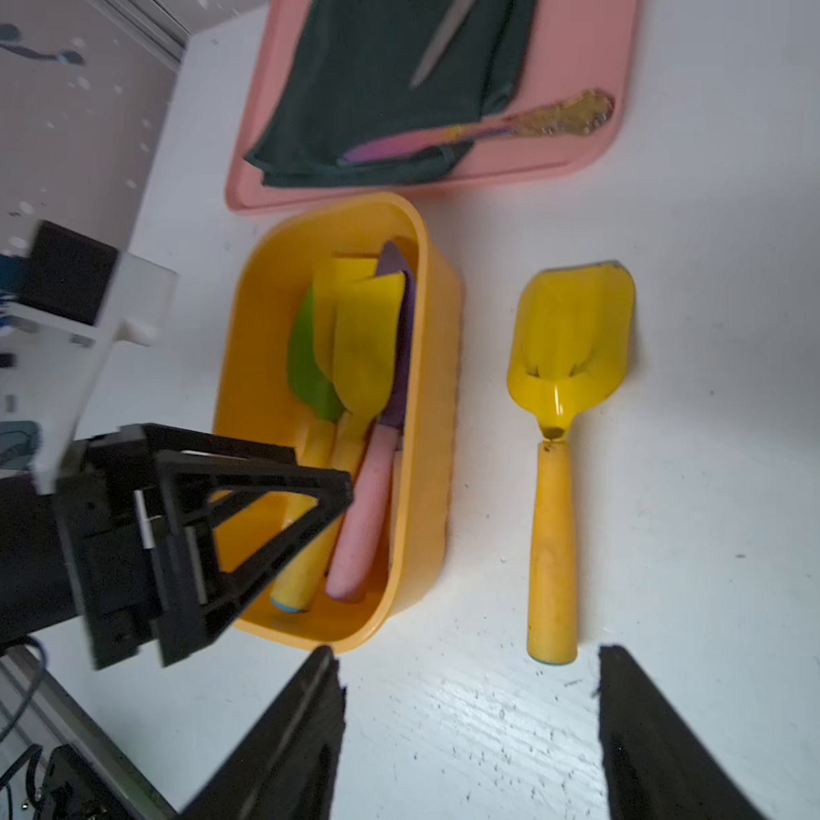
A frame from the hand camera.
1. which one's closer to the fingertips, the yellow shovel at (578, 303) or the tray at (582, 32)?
yellow shovel
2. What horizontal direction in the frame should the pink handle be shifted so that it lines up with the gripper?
right
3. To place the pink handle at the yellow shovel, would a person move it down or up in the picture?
up
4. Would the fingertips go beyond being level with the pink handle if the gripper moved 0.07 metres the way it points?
No
